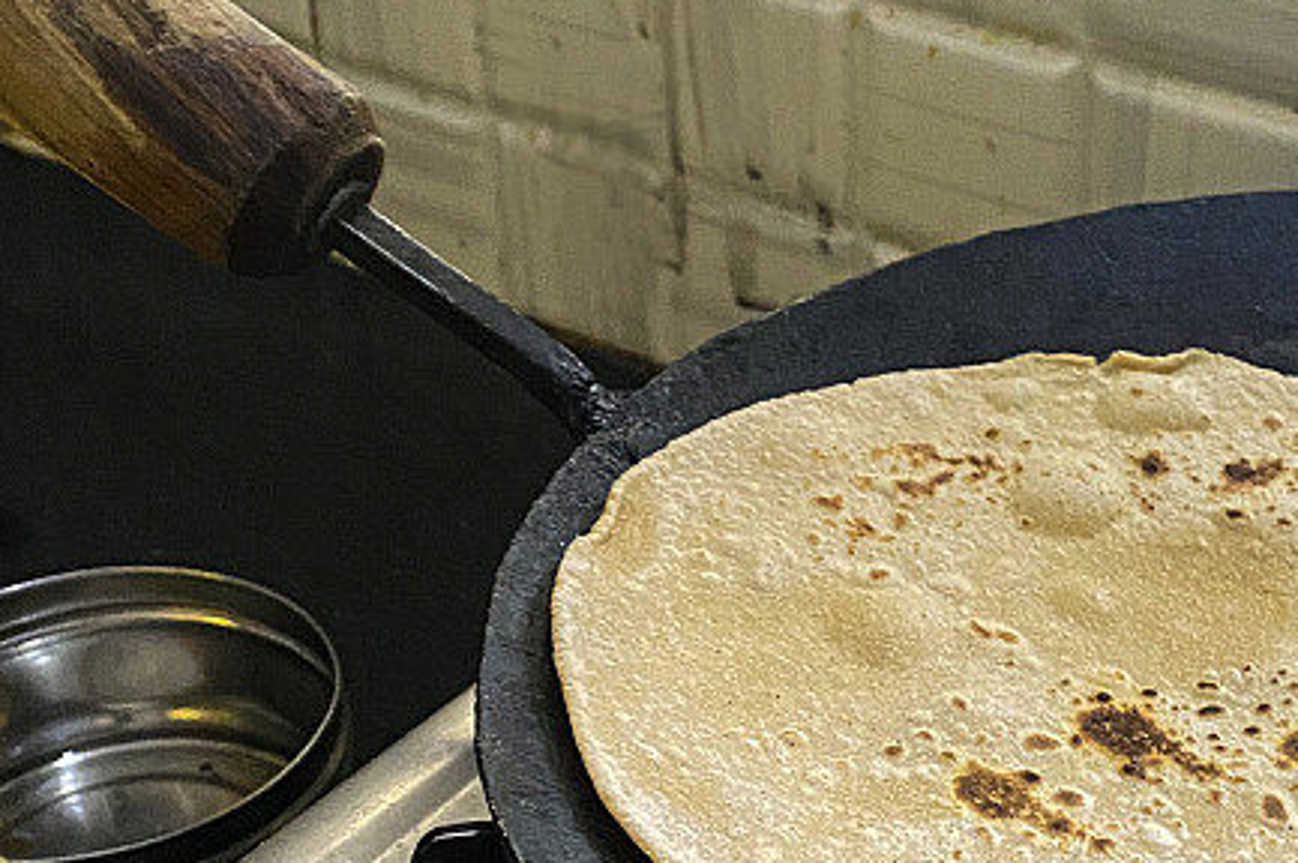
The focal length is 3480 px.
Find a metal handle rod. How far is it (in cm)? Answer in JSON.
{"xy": [475, 316], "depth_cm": 49.5}
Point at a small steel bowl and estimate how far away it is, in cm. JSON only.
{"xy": [73, 765], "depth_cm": 61.8}
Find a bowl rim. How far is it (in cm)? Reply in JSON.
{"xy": [31, 618], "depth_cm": 61.9}
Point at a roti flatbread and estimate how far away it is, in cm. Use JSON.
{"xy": [1164, 720], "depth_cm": 47.2}
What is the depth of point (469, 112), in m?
0.727
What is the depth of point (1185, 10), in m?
0.612
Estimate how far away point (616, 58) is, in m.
0.692
